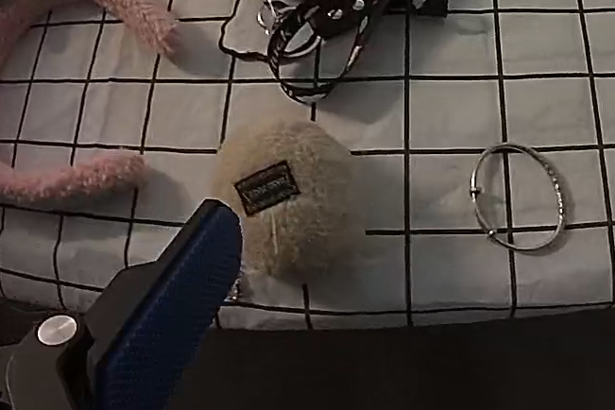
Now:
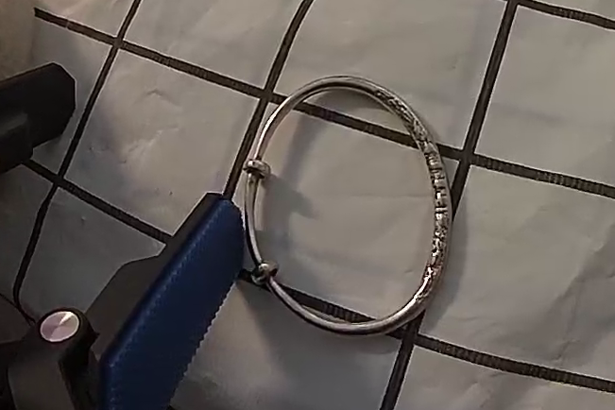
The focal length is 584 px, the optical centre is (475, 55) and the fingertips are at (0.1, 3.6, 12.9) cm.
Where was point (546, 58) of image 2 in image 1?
out of view
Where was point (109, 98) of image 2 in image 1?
[419, 180]
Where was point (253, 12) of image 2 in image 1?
[478, 116]
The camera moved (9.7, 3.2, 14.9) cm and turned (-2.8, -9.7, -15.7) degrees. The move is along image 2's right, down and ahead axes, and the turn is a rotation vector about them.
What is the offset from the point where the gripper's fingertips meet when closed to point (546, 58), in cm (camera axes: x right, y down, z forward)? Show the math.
Match in image 1: out of view, so can't triangulate
Depth ≈ 12.8 cm
Right of the camera = (x - centre x) · depth / focal length = (546 - 475) · 12.8 / 584 = 1.6 cm
Down from the camera = (y - centre y) · depth / focal length = (58 - 55) · 12.8 / 584 = 0.1 cm
Offset = (right, down, depth) - fingertips = (1.6, 0.1, 12.8) - (0.1, 3.6, 12.9) = (1.5, -3.5, -0.1) cm
Between the fingers? no
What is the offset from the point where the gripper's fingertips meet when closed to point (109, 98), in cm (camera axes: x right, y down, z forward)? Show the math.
Match in image 1: (419, 180)
Lens distortion: too large to triangulate
Depth ≈ 12.3 cm
Right of the camera ≈ -9.0 cm
Down from the camera ≈ 1.1 cm
Offset = (right, down, depth) - fingertips = (-9.0, 1.1, 12.3) - (0.1, 3.6, 12.9) = (-9.1, -2.5, -0.6) cm
Between the fingers? no
